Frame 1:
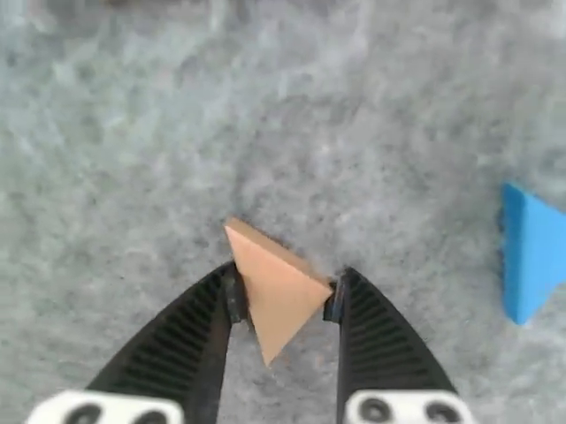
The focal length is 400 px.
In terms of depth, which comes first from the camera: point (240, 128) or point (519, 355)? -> point (240, 128)
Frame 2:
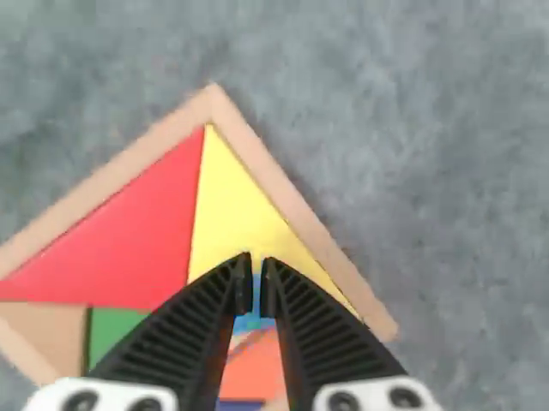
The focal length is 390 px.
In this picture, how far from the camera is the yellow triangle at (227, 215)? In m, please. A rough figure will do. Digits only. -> 0.14
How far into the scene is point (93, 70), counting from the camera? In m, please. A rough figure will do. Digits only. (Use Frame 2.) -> 0.14
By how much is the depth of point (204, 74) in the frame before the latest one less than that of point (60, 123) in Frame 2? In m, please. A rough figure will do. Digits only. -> 0.05
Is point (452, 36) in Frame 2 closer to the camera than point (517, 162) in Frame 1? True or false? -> false
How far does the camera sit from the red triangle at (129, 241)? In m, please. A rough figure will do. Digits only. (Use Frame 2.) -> 0.14
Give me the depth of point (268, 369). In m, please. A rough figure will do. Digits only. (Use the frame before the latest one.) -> 0.14
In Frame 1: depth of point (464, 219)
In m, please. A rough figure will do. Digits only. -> 0.12
